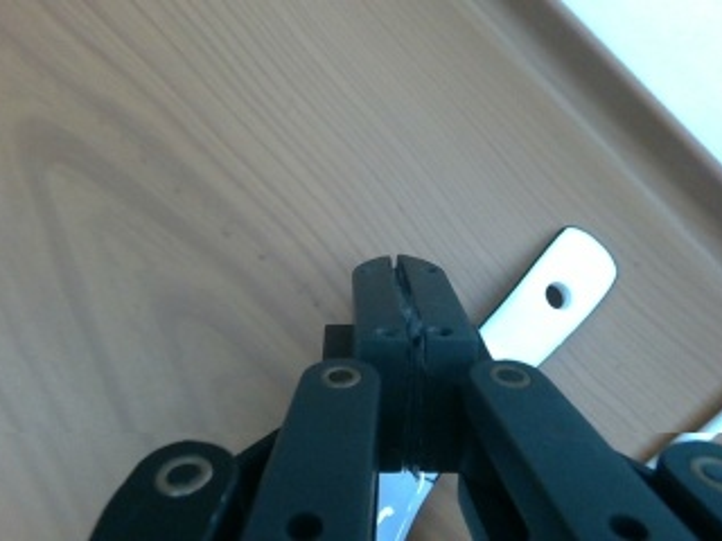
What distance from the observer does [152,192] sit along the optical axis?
0.418 ft

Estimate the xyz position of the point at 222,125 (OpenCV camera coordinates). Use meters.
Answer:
(-0.037, -0.039, 0.130)

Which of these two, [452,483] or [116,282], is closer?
[452,483]

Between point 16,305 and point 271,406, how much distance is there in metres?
0.072

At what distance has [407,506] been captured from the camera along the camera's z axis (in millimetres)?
96

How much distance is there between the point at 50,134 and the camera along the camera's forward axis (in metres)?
0.131

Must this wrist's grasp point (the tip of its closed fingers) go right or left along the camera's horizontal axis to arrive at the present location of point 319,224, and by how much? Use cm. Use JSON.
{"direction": "left", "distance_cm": 1.8}

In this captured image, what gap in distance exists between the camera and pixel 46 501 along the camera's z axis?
0.383 ft

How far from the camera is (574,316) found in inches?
4.64

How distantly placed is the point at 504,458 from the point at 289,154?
0.310 feet

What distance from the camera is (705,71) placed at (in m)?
0.132

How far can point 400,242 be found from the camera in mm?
123

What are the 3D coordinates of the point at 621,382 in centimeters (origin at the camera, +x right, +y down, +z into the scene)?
(6.2, 2.7, 11.7)

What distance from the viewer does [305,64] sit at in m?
0.132

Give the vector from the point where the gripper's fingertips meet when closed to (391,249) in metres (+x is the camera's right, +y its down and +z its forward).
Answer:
(0.001, -0.012, 0.011)

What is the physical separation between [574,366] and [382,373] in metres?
0.064

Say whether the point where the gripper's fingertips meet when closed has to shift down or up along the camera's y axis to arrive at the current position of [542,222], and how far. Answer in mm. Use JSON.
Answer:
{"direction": "up", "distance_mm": 19}

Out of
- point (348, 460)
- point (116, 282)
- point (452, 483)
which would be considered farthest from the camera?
point (116, 282)

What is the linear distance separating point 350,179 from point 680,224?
82 mm

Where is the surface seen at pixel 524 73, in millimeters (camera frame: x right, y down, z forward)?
(43, -52, 129)

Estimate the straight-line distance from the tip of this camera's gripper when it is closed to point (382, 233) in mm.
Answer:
19

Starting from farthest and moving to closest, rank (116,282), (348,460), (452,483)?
(116,282) → (452,483) → (348,460)

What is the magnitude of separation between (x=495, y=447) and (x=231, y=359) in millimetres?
77

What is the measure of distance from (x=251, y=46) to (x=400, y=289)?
86 millimetres

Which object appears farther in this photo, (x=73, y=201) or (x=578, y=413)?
(x=73, y=201)

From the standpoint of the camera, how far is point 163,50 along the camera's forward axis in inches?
5.26

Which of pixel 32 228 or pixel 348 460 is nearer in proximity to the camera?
pixel 348 460
